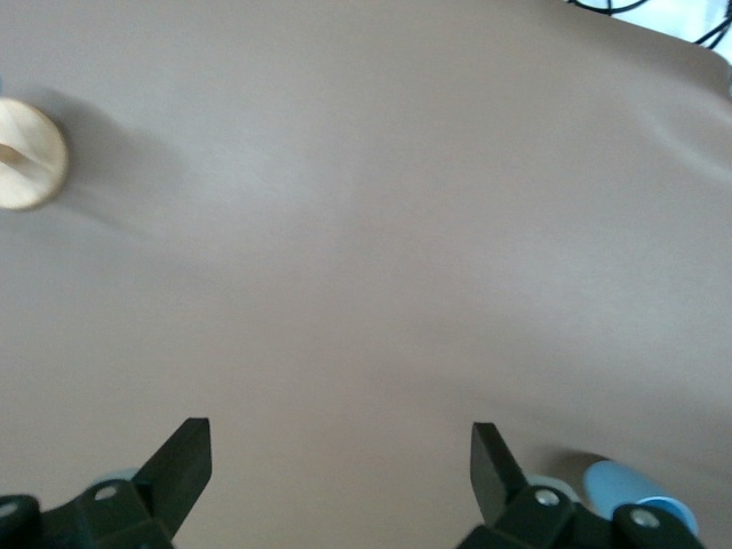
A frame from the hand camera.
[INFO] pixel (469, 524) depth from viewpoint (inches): 23
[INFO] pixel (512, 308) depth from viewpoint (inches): 22
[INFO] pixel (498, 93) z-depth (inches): 21
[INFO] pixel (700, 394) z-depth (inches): 22
